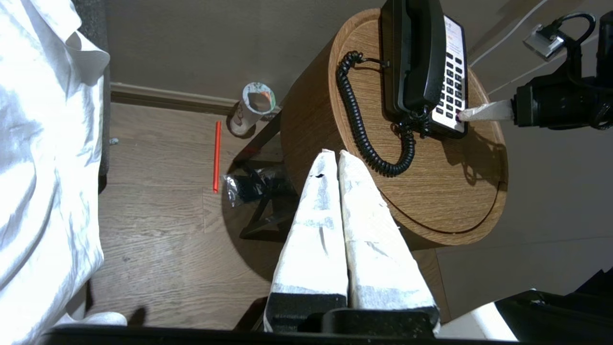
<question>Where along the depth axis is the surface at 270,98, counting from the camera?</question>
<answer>86.6 centimetres</answer>
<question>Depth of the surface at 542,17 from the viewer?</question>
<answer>72.9 centimetres</answer>
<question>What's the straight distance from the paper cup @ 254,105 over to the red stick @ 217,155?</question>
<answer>19.6 centimetres</answer>
